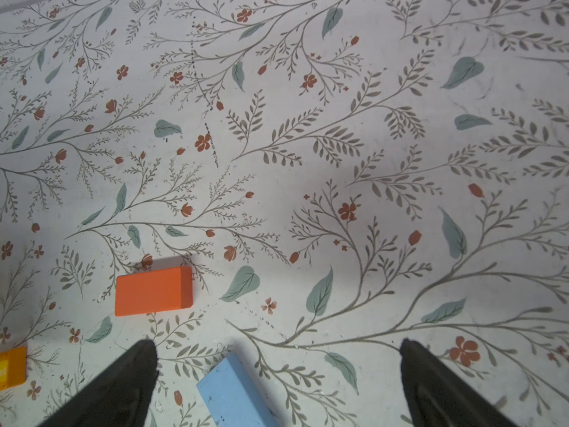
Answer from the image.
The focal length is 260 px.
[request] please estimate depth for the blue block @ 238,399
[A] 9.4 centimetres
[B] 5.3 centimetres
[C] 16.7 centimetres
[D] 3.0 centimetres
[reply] [C] 16.7 centimetres
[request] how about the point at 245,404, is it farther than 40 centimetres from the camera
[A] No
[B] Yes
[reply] [A] No
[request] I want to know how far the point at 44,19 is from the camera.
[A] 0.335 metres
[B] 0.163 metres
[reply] [A] 0.335 metres
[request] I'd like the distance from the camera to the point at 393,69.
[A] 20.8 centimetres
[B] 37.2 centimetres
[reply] [A] 20.8 centimetres
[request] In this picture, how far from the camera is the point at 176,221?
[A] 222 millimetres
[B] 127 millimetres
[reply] [A] 222 millimetres
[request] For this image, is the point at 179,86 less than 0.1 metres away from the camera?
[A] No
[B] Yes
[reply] [A] No
